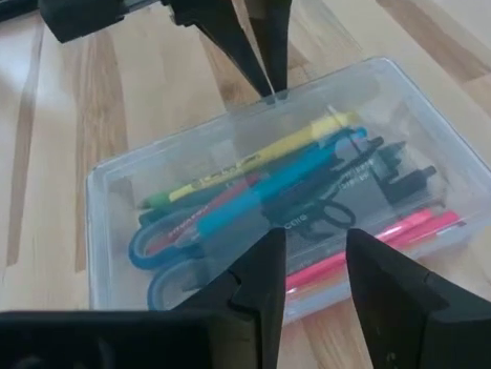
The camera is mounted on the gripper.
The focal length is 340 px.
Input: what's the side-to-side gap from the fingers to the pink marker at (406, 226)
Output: Right by 6.0 cm
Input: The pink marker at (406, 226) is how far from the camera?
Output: Around 19.9 cm
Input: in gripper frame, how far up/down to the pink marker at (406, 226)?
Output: Down by 3.8 cm
